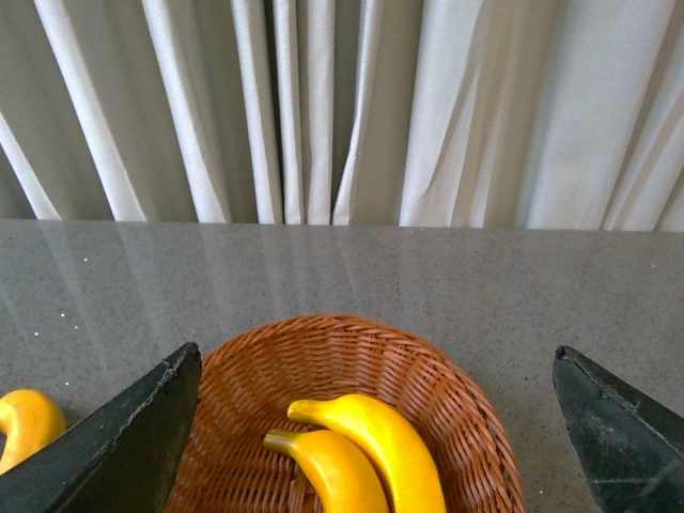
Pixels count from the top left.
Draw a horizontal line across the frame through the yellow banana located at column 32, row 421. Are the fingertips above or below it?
Above
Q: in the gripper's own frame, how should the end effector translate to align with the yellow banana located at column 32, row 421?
24.0 cm left, then 19.2 cm down
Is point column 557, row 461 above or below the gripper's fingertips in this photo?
Below
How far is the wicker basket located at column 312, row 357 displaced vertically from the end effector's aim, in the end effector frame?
18.4 cm down
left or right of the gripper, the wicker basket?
Left
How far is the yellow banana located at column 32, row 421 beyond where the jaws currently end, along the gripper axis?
Approximately 13.6 cm
